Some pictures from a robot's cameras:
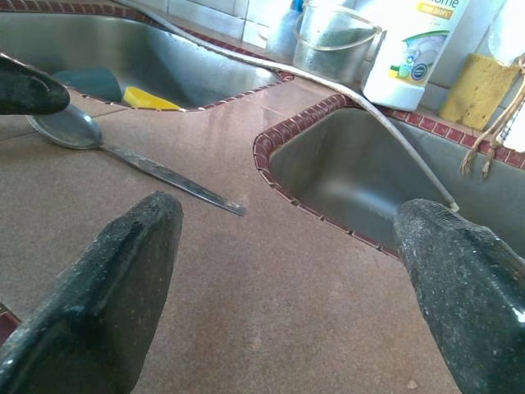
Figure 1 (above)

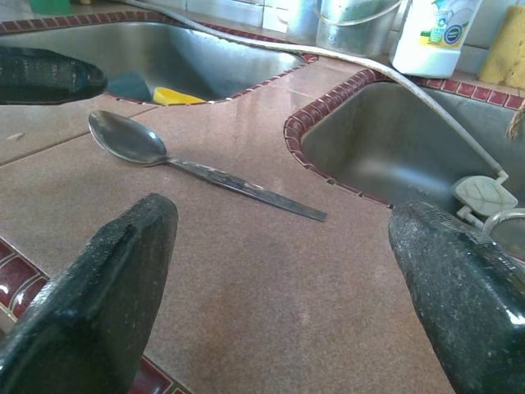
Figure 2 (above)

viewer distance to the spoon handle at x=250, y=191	20.0 cm
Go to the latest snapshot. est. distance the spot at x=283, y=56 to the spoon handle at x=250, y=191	39.7 cm
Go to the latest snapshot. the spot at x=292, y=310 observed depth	13.7 cm
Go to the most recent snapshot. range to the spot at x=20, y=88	13.7 cm
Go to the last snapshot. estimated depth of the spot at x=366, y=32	43.7 cm
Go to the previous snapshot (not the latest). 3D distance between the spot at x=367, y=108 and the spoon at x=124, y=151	34.8 cm
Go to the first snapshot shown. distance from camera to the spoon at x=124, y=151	22.6 cm
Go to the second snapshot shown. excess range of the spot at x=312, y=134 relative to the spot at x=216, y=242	14.8 cm
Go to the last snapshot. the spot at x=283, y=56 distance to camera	53.0 cm
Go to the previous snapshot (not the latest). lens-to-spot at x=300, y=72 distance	48.7 cm
